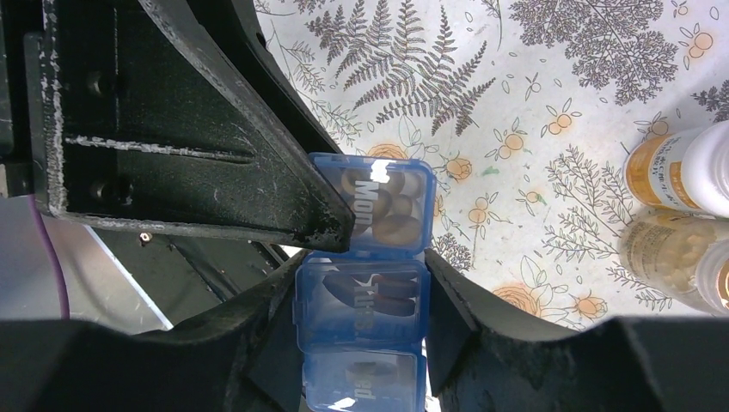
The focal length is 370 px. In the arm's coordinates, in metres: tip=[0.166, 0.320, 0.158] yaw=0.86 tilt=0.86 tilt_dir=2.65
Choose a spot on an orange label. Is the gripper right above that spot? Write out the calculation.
Orange label: at (674, 171)
Going straight down, the gripper lands at: (366, 255)
Gap right in the picture ≈ 0.147 m
Gap up in the picture ≈ 0.035 m
Picture right, in the arm's axes = (cos(yaw), sin(yaw)) = (cos(0.86), sin(0.86)) = (0.652, 0.758)
Picture up, in the arm's axes = (-sin(yaw), cos(yaw)) = (-0.758, 0.652)
Move = gap right * picture right + gap up * picture up = 0.147 * (0.652, 0.758) + 0.035 * (-0.758, 0.652) = (0.069, 0.134) m
Target = tip + move = (0.166, 0.320) + (0.069, 0.134) = (0.235, 0.454) m
Length of the move = sqrt(0.069^2 + 0.134^2) = 0.151 m
Lined up (within 0.02 m)? 0.151 >= 0.02, so no
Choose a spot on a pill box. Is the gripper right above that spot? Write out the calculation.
Pill box: at (386, 186)
Going straight down, the gripper lands at: (366, 255)
Gap right in the picture ≈ 0.015 m
Gap up in the picture ≈ 0.027 m
Picture right, in the arm's axes = (cos(yaw), sin(yaw)) = (cos(0.86), sin(0.86)) = (0.652, 0.758)
Picture up, in the arm's axes = (-sin(yaw), cos(yaw)) = (-0.758, 0.652)
Move = gap right * picture right + gap up * picture up = 0.015 * (0.652, 0.758) + 0.027 * (-0.758, 0.652) = (-0.011, 0.029) m
Target = tip + move = (0.166, 0.320) + (-0.011, 0.029) = (0.155, 0.349) m
Length of the move = sqrt((-0.011)^2 + 0.029^2) = 0.031 m
Lined up (within 0.02 m)? 0.031 >= 0.02, so no
